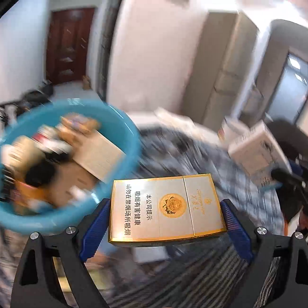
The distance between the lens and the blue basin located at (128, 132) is 273 mm.
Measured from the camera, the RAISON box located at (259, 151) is 137 mm away.
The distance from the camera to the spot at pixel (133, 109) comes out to 1540 mm.
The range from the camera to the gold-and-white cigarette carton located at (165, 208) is 103 mm.
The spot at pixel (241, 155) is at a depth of 151 mm.
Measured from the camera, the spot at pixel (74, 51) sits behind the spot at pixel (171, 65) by 1050 mm.
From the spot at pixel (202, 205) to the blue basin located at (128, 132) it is 207 mm.
